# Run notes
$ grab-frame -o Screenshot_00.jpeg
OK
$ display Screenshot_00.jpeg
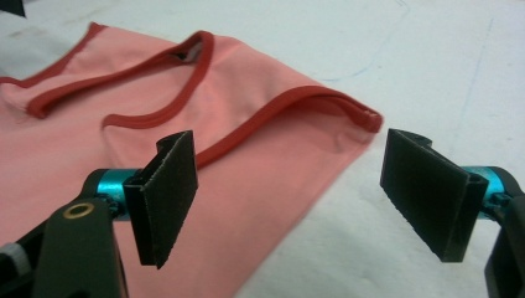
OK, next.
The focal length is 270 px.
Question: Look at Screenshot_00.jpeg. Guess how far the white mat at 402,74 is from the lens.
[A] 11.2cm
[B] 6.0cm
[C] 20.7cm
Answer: [C]

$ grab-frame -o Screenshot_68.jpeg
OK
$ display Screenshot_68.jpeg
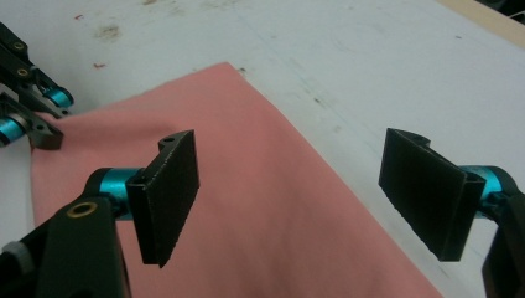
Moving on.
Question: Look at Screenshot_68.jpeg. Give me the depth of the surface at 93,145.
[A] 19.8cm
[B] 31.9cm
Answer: [A]

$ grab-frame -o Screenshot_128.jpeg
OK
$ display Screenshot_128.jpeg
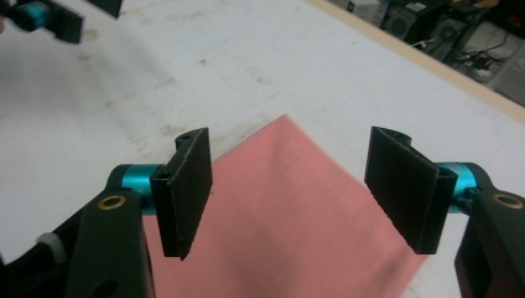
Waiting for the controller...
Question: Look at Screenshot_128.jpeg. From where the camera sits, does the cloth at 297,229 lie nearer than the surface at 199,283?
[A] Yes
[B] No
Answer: [B]

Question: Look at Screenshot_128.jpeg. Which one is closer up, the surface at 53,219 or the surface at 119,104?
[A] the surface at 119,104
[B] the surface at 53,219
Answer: [B]

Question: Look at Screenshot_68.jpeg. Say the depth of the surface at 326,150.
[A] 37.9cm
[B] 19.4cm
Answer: [B]

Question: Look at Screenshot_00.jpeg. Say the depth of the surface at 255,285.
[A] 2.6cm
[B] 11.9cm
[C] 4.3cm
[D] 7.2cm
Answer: [B]

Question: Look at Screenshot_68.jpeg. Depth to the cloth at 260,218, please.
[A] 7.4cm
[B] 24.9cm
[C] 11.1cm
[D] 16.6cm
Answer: [D]

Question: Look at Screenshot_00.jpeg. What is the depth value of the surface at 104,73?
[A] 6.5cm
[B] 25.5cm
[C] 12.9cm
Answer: [B]

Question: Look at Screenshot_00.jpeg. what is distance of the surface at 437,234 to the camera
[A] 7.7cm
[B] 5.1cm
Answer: [A]

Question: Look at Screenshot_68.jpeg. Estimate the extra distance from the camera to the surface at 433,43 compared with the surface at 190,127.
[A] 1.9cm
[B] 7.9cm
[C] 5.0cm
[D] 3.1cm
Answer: [C]

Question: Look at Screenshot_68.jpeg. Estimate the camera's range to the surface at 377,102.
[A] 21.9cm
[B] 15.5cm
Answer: [A]

